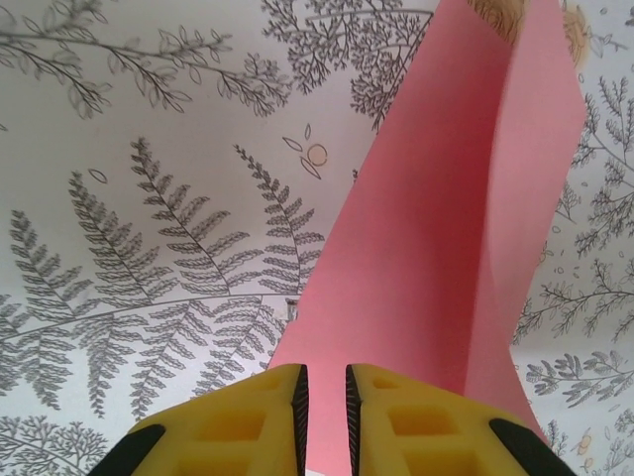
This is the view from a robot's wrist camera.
Operator: Of the point at (327, 84) and the point at (53, 19), is the latter farther from the camera? Yes or no?
Robot: No.
Operator: Measured from the camera, is the point at (166, 82) farther than the point at (608, 373)? Yes or no?
Robot: No.
Operator: How far is it from the point at (327, 84) over to the point at (237, 195)? Use cm. No need to be exact.
Robot: About 5 centimetres.
